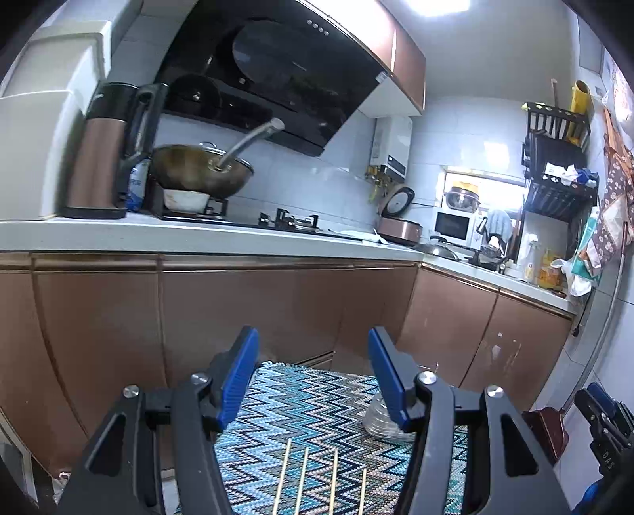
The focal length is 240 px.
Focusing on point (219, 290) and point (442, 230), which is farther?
point (442, 230)

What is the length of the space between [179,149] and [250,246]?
31.0cm

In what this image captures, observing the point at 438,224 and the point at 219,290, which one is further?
the point at 438,224

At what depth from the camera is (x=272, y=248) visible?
522mm

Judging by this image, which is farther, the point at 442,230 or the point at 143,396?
the point at 442,230

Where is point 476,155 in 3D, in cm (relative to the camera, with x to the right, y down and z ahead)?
(121.3, -83.5, 137.7)

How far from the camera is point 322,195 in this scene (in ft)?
4.47

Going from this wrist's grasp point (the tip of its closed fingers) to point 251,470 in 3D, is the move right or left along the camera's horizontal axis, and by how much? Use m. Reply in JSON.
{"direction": "left", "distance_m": 0.102}

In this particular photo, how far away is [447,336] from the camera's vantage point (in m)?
1.07

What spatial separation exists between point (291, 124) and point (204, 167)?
2.037ft

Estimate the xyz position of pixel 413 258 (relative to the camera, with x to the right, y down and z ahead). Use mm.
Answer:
(474, -40, 1089)

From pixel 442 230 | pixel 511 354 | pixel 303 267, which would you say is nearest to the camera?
pixel 303 267

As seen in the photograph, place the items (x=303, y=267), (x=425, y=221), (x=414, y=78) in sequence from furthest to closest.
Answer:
1. (x=425, y=221)
2. (x=414, y=78)
3. (x=303, y=267)

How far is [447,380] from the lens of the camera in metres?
1.05

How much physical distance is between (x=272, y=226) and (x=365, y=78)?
0.82 meters

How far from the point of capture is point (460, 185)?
145.7 centimetres

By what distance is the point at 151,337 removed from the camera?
1.229 feet

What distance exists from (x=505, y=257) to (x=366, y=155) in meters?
1.14

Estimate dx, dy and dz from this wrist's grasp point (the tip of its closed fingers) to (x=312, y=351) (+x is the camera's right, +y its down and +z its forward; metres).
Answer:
(-0.005, 0.233, 0.612)

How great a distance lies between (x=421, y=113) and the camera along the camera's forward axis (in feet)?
3.87

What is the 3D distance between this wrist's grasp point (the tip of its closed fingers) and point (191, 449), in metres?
0.09

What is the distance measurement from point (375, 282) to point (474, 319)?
0.59 meters

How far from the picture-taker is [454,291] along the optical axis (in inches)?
41.64

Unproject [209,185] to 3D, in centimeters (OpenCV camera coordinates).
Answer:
(-26.9, -21.0, 56.5)

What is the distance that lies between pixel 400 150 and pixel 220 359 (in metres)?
1.84

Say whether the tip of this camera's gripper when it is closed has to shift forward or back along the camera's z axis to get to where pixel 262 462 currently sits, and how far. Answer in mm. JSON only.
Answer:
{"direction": "forward", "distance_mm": 176}

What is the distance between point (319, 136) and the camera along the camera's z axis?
1.08 meters
